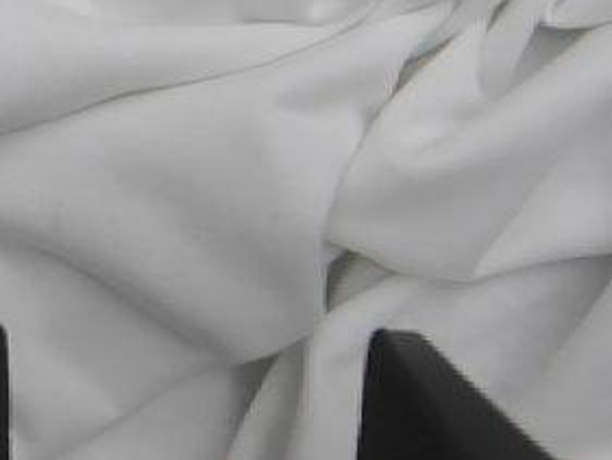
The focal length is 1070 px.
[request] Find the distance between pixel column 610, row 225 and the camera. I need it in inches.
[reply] Estimated at 9.5in.
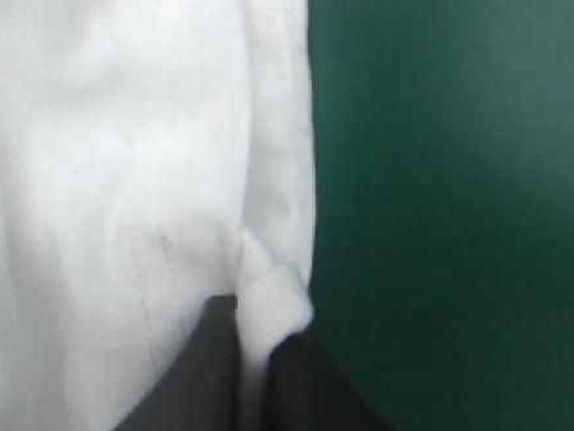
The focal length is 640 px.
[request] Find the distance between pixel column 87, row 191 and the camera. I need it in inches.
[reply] Estimated at 4.8in.
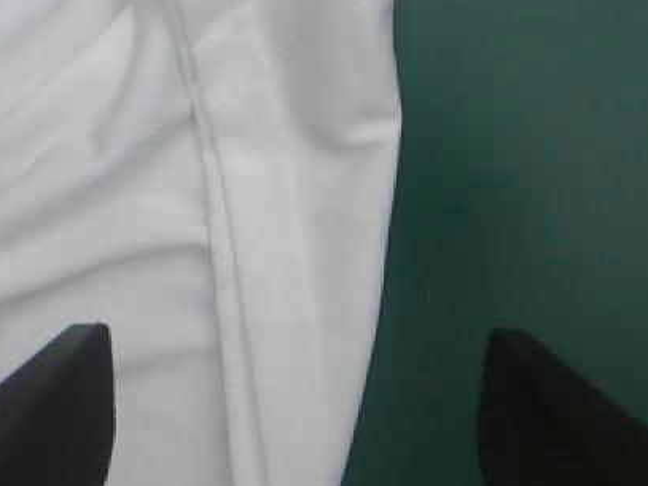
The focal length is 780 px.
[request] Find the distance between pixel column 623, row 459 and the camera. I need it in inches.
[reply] Estimated at 3.4in.
